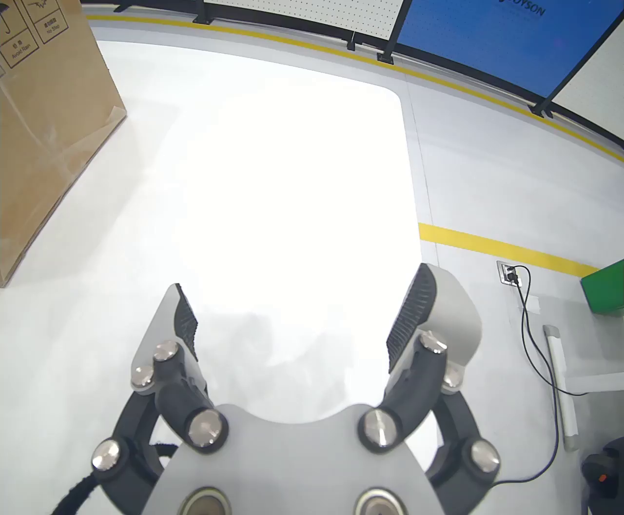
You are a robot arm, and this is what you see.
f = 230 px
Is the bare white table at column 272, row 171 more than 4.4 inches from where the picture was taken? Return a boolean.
true

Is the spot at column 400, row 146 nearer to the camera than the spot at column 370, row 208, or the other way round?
the spot at column 370, row 208

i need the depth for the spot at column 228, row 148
10.6 inches

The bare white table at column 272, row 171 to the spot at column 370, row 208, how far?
4.6 inches

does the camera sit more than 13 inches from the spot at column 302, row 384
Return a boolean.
false

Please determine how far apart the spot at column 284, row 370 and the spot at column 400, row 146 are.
12.3 inches

